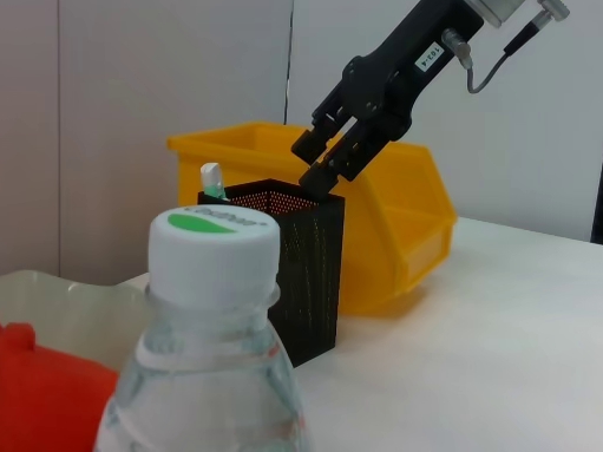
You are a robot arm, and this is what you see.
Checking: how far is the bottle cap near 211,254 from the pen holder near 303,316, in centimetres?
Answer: Roughly 31.7 cm in a straight line.
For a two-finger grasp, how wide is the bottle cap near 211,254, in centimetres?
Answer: Somewhere near 3.0 cm.
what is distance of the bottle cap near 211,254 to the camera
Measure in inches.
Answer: 6.4 in from the camera.
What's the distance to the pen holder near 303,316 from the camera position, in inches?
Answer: That's 18.5 in.
